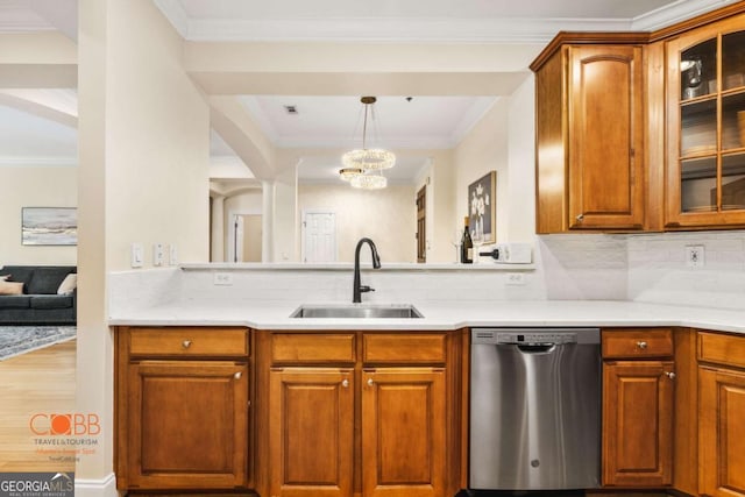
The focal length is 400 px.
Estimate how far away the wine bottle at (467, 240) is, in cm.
271.1
